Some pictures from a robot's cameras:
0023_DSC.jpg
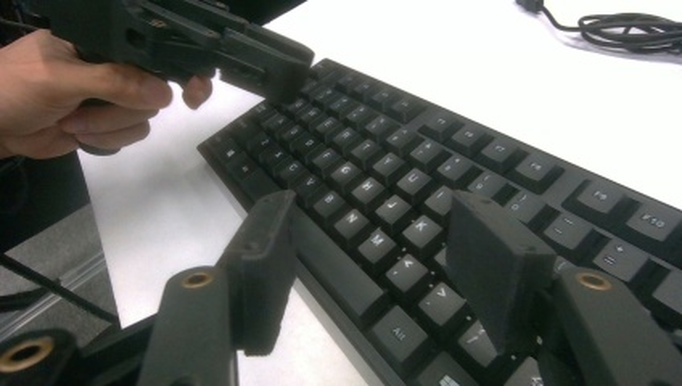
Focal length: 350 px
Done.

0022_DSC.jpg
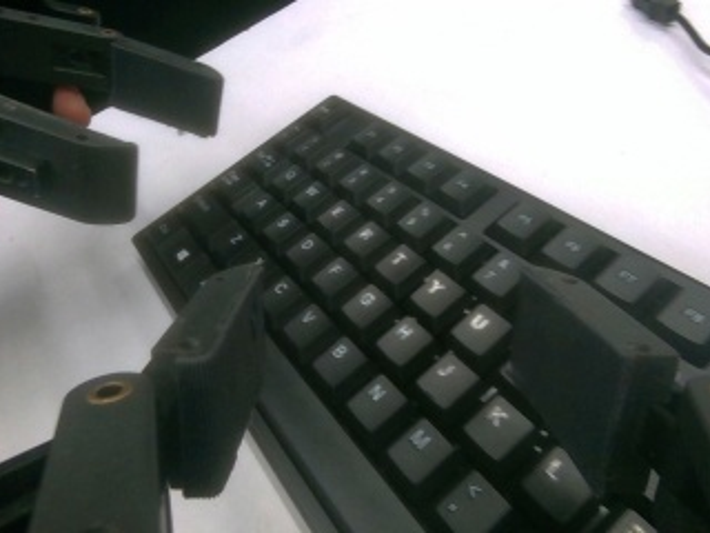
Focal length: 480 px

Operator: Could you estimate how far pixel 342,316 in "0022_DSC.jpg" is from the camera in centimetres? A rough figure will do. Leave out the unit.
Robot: 16
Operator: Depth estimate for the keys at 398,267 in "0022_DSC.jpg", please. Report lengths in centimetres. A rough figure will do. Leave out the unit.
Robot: 17
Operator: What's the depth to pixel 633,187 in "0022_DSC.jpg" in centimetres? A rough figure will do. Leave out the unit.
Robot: 19
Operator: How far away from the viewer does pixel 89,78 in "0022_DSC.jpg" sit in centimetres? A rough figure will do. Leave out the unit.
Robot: 17
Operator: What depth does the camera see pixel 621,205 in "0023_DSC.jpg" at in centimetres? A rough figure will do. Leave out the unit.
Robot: 14
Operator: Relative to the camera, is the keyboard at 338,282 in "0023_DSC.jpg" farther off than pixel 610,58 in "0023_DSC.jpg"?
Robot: No.
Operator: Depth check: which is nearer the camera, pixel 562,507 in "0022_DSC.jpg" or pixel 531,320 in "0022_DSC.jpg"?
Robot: pixel 531,320 in "0022_DSC.jpg"
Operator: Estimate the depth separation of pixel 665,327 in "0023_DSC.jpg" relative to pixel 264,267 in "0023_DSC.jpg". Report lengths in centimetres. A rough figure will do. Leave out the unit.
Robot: 5
